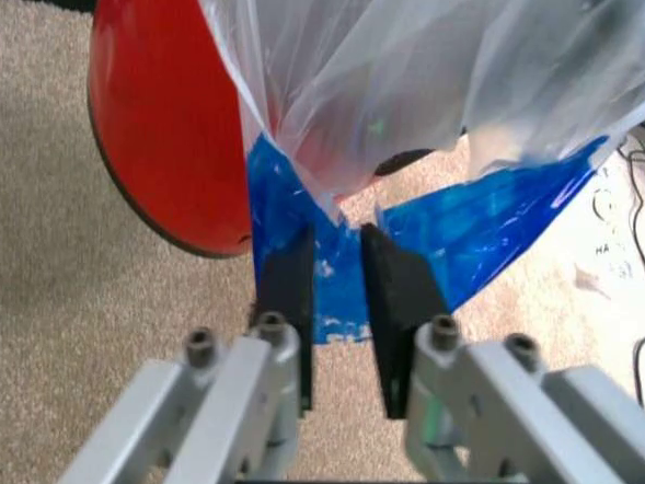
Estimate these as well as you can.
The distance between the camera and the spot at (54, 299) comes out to 305 millimetres.
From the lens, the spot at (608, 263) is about 823 millimetres away.
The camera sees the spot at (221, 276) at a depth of 395 millimetres.
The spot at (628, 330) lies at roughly 801 millimetres from the camera.
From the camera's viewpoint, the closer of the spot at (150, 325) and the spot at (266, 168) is the spot at (266, 168).
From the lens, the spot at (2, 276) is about 293 millimetres away.
